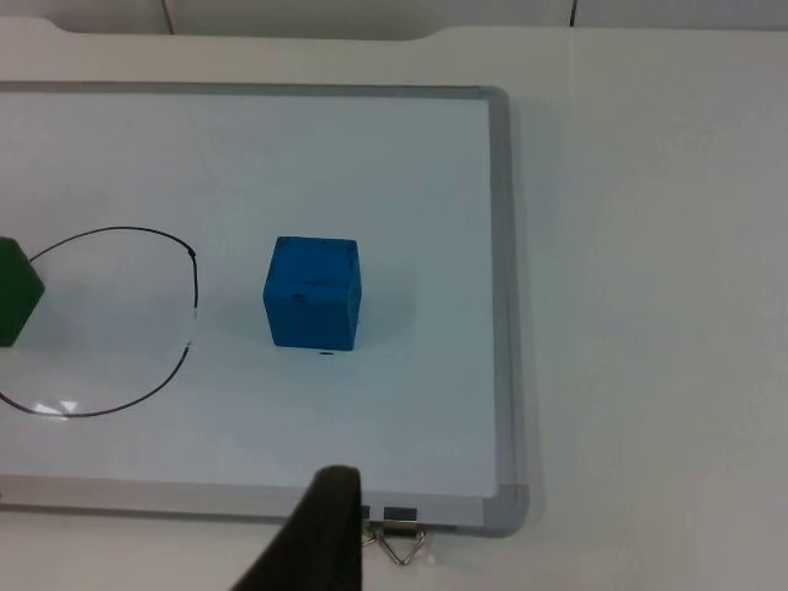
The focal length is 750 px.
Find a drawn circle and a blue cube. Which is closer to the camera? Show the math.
Drawn circle: at (105, 335), depth ~ 47.8 cm
Blue cube: at (313, 283), depth ~ 42.9 cm
Comparison: 42.9 < 47.8
Answer: blue cube
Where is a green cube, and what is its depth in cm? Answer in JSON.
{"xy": [20, 282], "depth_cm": 46.2}
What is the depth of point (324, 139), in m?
0.59
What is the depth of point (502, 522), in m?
0.39
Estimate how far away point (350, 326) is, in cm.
44.5
